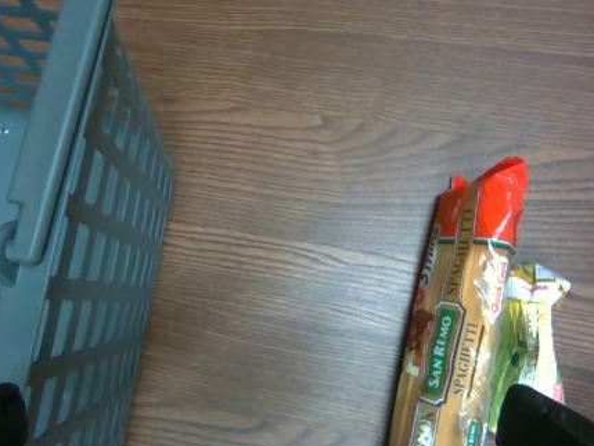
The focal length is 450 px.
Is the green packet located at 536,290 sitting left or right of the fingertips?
right
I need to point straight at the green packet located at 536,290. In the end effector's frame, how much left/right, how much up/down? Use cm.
right: 21.7 centimeters / down: 10.6 centimeters
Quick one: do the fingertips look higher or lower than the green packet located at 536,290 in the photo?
lower
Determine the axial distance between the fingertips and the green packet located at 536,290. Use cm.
22.5 centimeters
